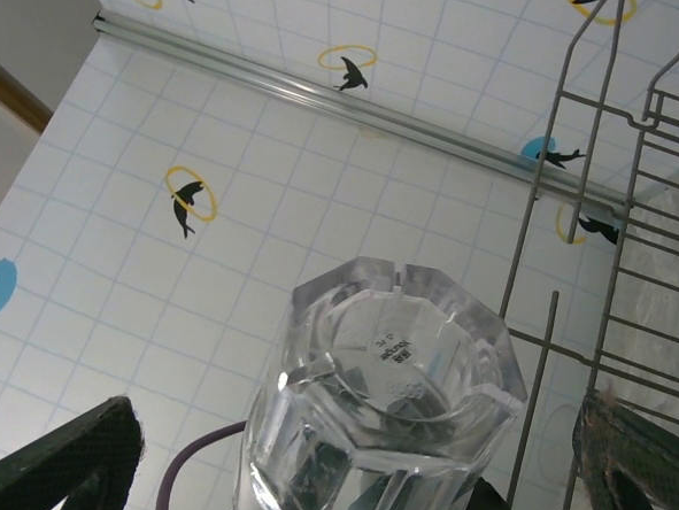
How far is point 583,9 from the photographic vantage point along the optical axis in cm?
45.6

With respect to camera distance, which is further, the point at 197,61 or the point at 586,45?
the point at 197,61

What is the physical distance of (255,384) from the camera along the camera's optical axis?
0.67 m

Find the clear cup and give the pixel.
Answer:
[379,371]

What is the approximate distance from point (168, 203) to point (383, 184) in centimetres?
35.4

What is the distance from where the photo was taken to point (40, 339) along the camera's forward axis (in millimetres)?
684

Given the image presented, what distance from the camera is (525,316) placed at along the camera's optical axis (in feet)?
2.31

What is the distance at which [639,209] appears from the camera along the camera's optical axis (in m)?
0.65

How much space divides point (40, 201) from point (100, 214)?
102 millimetres

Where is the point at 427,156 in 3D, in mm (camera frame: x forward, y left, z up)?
(762, -150, 167)

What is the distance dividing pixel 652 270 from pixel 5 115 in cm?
233.6

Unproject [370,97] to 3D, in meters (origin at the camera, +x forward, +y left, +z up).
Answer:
(0.736, -0.051, 0.259)

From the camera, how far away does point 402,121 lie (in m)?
0.74

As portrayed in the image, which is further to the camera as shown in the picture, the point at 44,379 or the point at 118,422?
the point at 44,379

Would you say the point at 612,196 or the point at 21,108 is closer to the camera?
the point at 612,196

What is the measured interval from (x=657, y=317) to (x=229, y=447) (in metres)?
0.58

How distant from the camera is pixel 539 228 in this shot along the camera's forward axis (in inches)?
29.01

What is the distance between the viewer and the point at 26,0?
1676 mm
